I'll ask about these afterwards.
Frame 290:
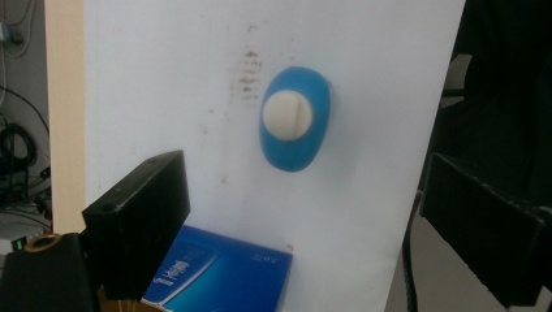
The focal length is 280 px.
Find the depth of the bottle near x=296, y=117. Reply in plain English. Relative to the camera, the bottle near x=296, y=117 sits at a depth of 18.2 cm.
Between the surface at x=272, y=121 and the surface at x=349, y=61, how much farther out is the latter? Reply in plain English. Behind the surface at x=272, y=121, at a greater camera distance, sits the surface at x=349, y=61, by 16.1 cm.
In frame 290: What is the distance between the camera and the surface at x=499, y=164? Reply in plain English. The distance between the lens and the surface at x=499, y=164 is 42.5 cm.
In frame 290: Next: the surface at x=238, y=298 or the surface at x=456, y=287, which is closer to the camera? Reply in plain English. For the surface at x=238, y=298 versus the surface at x=456, y=287, closer to the camera is the surface at x=238, y=298.
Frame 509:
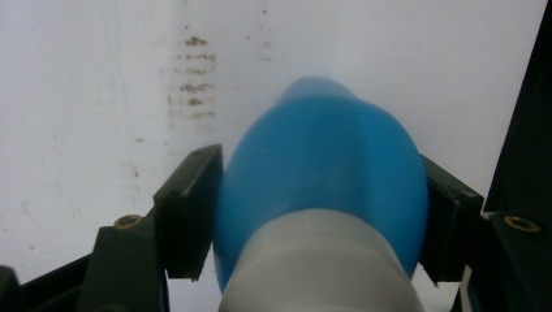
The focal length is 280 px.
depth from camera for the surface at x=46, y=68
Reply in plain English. The camera is separated from the surface at x=46, y=68 by 23.1 cm.
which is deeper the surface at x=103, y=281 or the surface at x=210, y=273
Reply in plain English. Seen from the camera, of the surface at x=103, y=281 and the surface at x=210, y=273 the further one is the surface at x=210, y=273.
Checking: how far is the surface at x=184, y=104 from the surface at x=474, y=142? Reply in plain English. distance from the surface at x=184, y=104 to the surface at x=474, y=142 is roughly 22.8 cm
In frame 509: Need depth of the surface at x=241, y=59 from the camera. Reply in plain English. Measured from the camera, the surface at x=241, y=59 is 21.4 cm away.
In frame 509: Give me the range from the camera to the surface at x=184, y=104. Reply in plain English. The estimated depth of the surface at x=184, y=104 from the camera is 22.8 cm.
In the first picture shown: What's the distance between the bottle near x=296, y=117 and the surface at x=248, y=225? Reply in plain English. Straight-line distance, the bottle near x=296, y=117 to the surface at x=248, y=225: 27.6 cm.
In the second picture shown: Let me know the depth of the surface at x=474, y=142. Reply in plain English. The camera is separated from the surface at x=474, y=142 by 21.4 cm.
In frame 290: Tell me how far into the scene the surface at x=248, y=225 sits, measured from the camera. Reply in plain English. As far as I can tell, the surface at x=248, y=225 is 42.0 cm from the camera.
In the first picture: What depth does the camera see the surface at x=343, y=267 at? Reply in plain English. Along the camera's viewing axis, the surface at x=343, y=267 is 40.0 cm out.
